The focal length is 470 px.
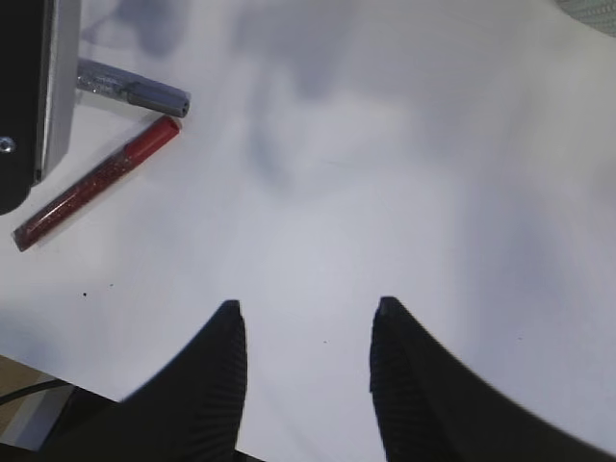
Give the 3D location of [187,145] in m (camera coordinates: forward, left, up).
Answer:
(0.291, 0.076, 0.041)

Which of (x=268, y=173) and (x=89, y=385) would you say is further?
(x=89, y=385)

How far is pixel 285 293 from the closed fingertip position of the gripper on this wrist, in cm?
18.8

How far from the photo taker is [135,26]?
279 mm

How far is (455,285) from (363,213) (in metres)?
0.074

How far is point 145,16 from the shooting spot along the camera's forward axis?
277 millimetres

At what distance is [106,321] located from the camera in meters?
0.321

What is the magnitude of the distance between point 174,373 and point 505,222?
0.248 m

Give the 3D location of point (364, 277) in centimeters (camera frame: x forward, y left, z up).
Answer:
(30.0, -3.5, -4.1)

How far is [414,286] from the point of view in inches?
11.75

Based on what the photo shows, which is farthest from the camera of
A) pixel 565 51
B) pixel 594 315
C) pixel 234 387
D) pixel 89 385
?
pixel 89 385

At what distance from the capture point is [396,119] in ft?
0.912

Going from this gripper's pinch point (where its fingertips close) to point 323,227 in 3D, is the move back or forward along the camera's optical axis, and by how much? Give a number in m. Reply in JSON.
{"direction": "forward", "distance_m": 0.174}

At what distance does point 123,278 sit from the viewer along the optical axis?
0.313m

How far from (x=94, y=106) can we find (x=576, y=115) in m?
0.283

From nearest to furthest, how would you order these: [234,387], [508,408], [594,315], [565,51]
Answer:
[508,408] → [234,387] → [565,51] → [594,315]

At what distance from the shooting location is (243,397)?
115mm

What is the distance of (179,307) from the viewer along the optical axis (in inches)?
12.37

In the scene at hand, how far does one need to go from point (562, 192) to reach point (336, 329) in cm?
16.0

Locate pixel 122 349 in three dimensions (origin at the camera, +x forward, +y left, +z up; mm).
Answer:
(324, 128, -93)

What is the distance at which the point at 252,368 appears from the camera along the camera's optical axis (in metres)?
0.319

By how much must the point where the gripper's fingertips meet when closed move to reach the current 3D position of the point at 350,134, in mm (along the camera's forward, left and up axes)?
(161, -26, 73)

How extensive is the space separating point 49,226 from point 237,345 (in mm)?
243

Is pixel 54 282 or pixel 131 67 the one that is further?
pixel 54 282

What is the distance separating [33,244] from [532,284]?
12.39 inches

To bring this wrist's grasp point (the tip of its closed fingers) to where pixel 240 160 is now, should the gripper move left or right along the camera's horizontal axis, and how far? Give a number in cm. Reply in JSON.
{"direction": "left", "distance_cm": 4.2}
